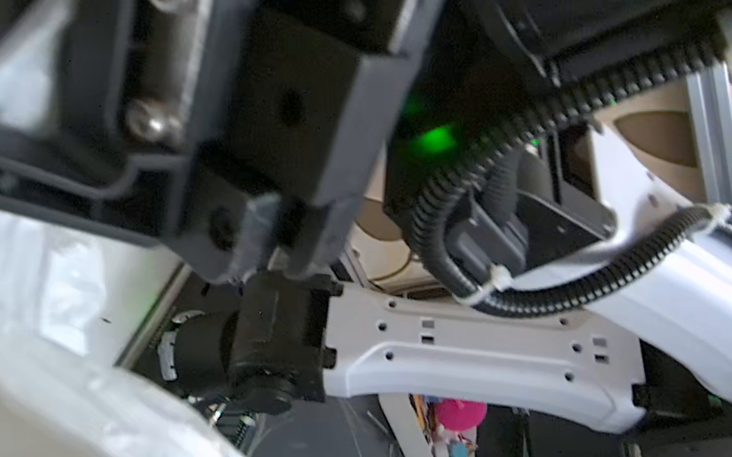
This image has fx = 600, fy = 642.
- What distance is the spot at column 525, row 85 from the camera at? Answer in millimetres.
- 173 mm
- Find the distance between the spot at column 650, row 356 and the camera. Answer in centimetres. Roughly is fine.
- 37 cm
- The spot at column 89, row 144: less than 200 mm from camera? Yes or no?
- Yes
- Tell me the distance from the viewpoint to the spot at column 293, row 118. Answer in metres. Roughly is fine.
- 0.10 m
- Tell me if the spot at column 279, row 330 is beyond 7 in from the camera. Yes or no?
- Yes
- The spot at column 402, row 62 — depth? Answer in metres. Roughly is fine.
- 0.10 m
